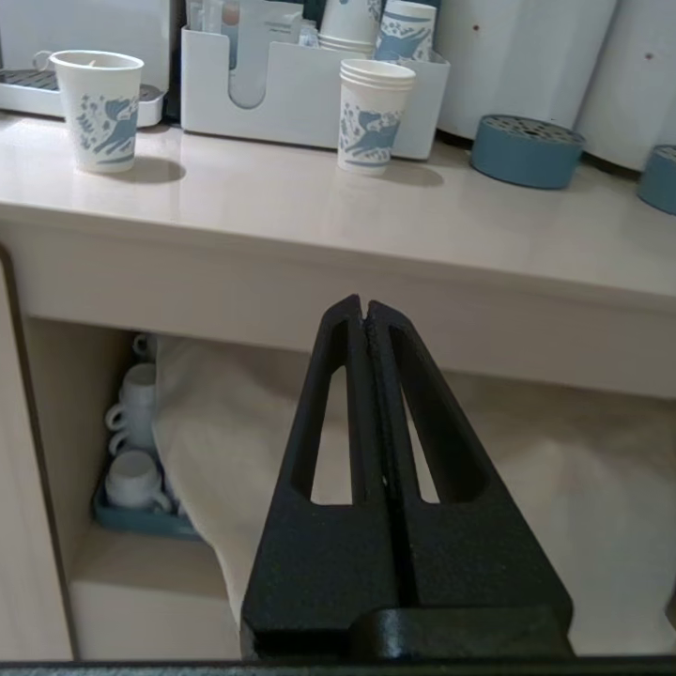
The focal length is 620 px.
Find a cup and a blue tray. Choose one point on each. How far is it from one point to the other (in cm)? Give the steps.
Cup: at (96, 73), depth ~ 48.9 cm
Blue tray: at (116, 519), depth ~ 80.9 cm
Offset across the image ~ 45.6 cm
Depth offset = 80.9 - 48.9 = 32.0 cm
Distance = sqrt(offset across the image**2 + depth offset**2) = sqrt(45.6**2 + 32.0**2) = 55.7 cm
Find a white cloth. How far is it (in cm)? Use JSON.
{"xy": [584, 447], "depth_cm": 76.0}
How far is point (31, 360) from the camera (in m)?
0.56
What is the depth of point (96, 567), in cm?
77.3
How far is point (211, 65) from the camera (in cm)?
63.5
